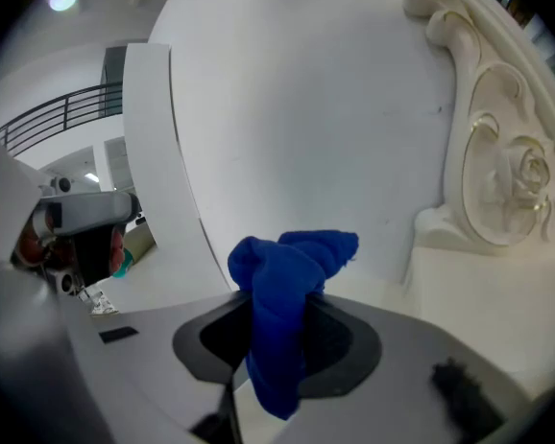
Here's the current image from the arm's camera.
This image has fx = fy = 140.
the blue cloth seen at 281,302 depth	3.1 inches
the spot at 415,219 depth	5.7 inches
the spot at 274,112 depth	8.8 inches
